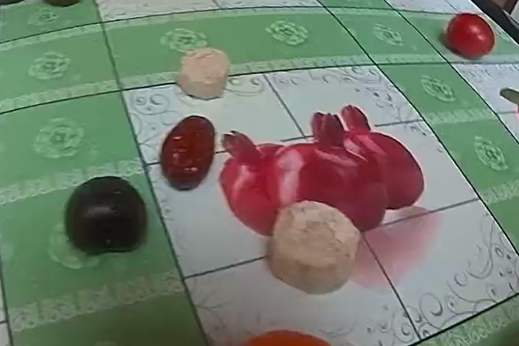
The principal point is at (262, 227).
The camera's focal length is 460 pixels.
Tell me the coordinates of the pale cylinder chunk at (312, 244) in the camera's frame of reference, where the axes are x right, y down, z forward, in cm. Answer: [1.7, 0.1, 14.3]
